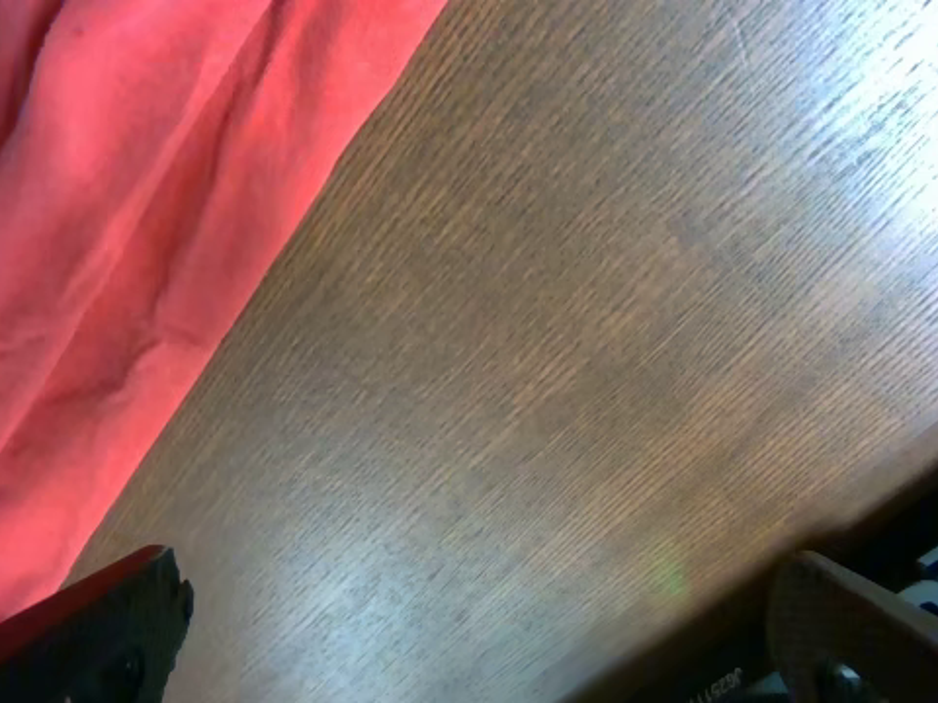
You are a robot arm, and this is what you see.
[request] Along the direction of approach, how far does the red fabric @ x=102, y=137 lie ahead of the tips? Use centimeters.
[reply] 8.8 centimeters
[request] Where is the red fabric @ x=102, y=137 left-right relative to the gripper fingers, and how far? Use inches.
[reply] 3.6 inches left
